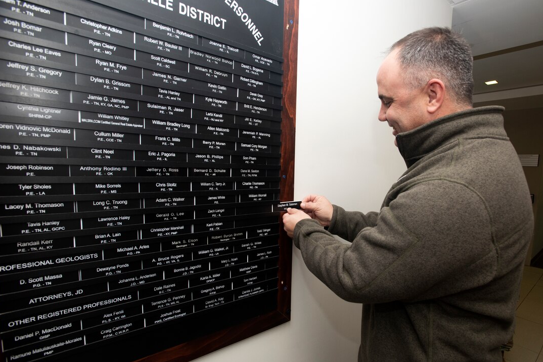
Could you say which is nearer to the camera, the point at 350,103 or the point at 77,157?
the point at 77,157

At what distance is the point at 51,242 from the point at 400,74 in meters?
1.00

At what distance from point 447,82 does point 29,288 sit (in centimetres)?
114

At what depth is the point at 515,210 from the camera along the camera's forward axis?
2.26 feet

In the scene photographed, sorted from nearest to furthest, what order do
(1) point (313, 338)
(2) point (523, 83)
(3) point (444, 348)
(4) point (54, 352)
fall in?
1. (4) point (54, 352)
2. (3) point (444, 348)
3. (1) point (313, 338)
4. (2) point (523, 83)

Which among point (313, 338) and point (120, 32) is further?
point (313, 338)

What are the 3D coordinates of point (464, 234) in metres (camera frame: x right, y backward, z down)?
(0.44, -0.64, 0.12)

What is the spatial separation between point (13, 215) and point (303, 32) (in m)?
1.03

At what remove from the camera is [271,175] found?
1.01m

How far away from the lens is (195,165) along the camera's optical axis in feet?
2.67

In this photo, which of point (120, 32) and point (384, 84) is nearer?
point (120, 32)

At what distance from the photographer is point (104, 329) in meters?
0.70

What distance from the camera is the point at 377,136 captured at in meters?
1.48

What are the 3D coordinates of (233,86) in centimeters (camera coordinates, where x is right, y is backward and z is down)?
(-12, -89, -29)

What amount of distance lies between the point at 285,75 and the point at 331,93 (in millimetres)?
277

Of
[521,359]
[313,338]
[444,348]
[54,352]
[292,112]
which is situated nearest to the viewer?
[54,352]

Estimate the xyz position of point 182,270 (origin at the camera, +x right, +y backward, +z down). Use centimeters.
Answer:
(-25, -81, 26)

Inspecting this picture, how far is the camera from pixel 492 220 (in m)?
0.66

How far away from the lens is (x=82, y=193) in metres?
0.65

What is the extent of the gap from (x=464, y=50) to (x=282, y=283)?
0.96 metres

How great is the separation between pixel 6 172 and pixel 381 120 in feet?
3.29

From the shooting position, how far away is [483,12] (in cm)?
184

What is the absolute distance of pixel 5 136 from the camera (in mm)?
564
